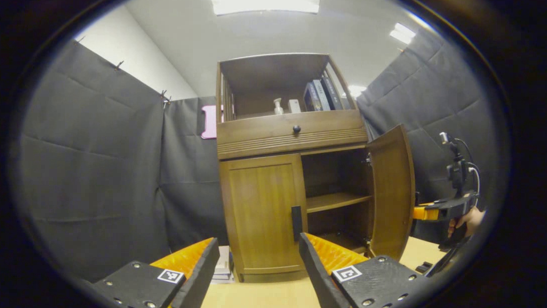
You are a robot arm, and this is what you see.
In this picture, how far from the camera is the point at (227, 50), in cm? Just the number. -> 217
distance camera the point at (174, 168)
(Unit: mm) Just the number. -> 1190
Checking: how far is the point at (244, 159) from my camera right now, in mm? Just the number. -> 636
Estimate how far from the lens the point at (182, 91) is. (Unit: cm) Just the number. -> 245
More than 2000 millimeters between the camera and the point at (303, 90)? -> Nope.
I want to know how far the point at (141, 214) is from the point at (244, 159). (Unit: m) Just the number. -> 0.95
